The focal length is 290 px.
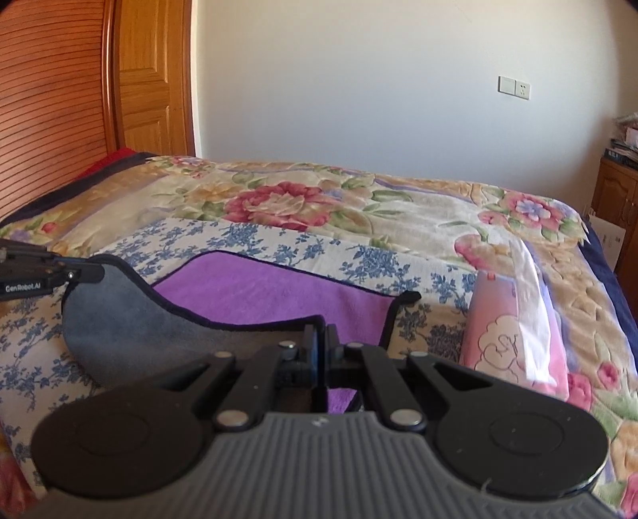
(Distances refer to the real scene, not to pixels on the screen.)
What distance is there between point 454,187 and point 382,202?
0.22 m

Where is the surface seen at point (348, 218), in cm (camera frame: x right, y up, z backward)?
(5.5, 8.6, -59.1)

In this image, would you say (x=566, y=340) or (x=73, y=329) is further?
(x=566, y=340)

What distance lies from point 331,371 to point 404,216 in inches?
21.57

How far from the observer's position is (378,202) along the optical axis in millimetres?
676

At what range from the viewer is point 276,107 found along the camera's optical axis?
1.54 meters

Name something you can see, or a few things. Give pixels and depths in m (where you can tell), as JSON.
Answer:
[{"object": "towel", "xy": [259, 295], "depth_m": 0.329}, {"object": "pink tissue pack", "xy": [507, 331], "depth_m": 0.198}, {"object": "wooden headboard", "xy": [52, 103]}]

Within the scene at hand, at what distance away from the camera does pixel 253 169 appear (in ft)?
2.89

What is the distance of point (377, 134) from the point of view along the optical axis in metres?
1.43

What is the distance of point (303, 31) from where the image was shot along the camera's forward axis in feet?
4.11

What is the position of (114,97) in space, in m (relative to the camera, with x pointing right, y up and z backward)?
(-0.727, 0.579, -0.731)

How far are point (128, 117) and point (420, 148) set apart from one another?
1.60 metres

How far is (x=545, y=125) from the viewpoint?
3.404 ft

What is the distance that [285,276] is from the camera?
0.36 meters

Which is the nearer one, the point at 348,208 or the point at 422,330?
the point at 422,330

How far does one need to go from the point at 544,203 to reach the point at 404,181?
40.9 centimetres

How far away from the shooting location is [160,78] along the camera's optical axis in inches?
53.40

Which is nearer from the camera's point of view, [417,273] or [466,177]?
[417,273]
